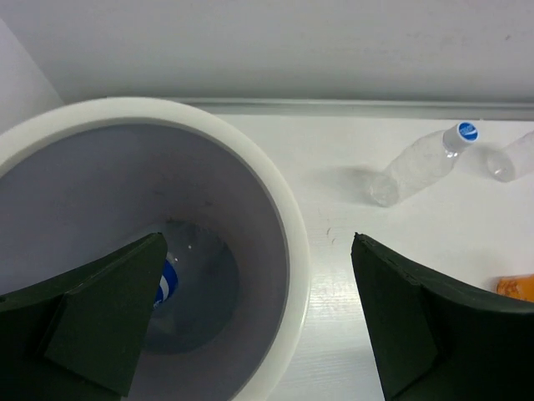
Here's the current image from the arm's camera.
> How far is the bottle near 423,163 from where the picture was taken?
428 mm or so.
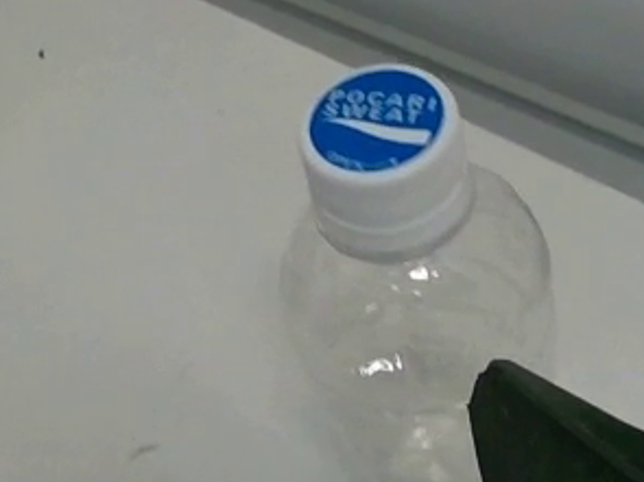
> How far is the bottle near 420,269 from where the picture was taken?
173 mm or so.
